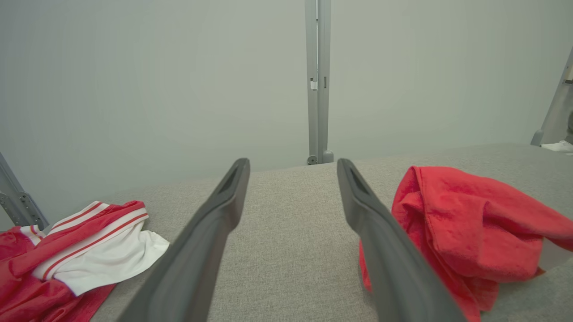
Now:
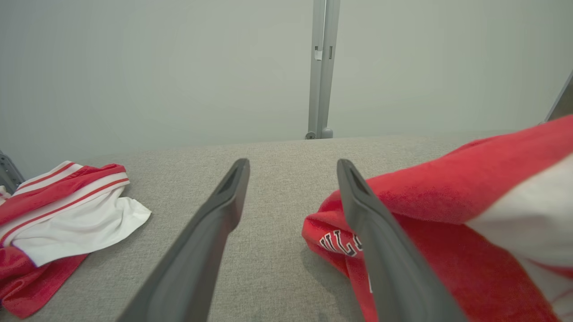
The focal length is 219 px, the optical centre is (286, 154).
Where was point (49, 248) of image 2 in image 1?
[85, 280]
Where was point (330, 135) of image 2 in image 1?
[331, 157]
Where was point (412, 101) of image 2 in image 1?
[407, 120]
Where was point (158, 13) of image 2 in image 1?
[167, 60]
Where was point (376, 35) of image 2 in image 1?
[365, 64]
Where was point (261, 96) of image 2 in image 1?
[263, 126]
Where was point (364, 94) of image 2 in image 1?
[360, 117]
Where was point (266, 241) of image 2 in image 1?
[271, 265]
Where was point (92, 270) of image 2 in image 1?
[121, 298]
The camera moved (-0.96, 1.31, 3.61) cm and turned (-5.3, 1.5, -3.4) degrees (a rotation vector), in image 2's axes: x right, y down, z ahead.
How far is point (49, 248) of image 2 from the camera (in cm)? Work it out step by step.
Same point in image 1: (85, 280)
Lens distortion: too large to triangulate
Depth ≈ 17.0 cm
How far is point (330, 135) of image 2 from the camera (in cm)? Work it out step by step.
Same point in image 1: (331, 157)
Lens distortion: small
With the camera's turn undone = (331, 157) rotated by (5.3, -1.5, 3.4) degrees = (326, 139)
Parallax in x = 326 - 330 = -4 px, too small to triangulate
Depth ≈ 76.7 cm
